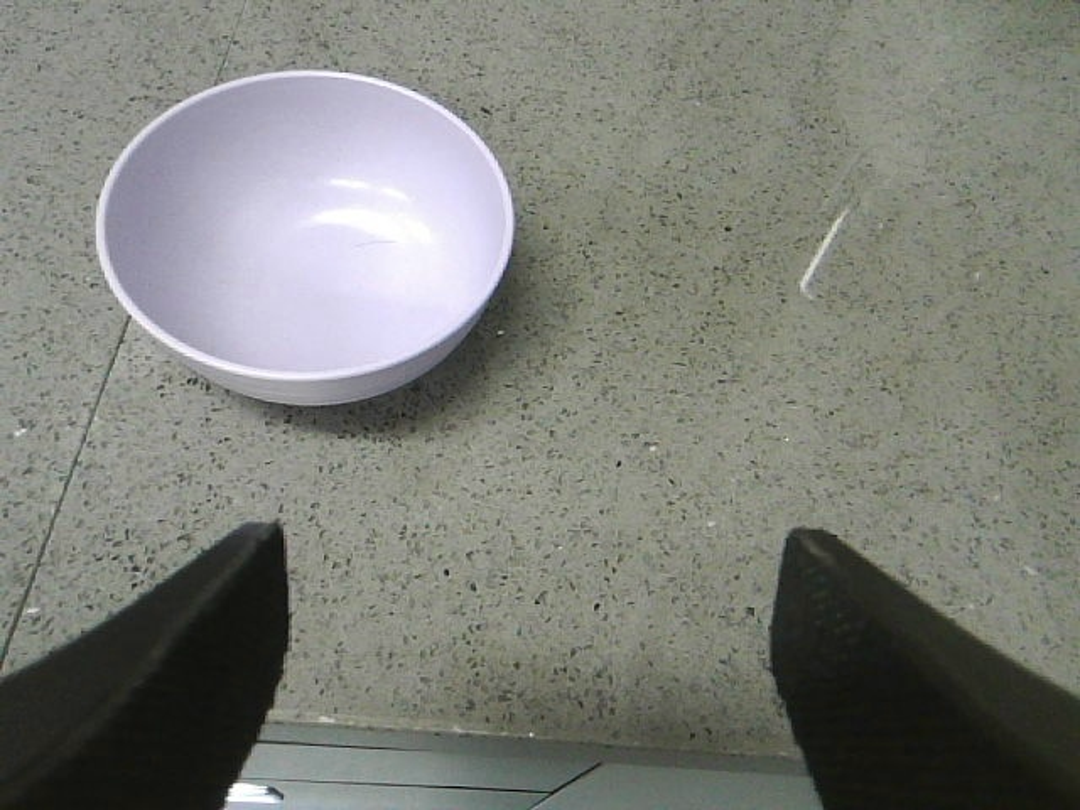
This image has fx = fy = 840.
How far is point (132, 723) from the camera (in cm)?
7.5
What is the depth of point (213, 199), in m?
0.311
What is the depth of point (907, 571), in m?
0.300
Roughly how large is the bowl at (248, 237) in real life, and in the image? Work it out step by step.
Real span ≈ 12.9 cm
Opposite edges: (97, 237), (512, 237)
Apparent span = 512 - 97 = 415 px
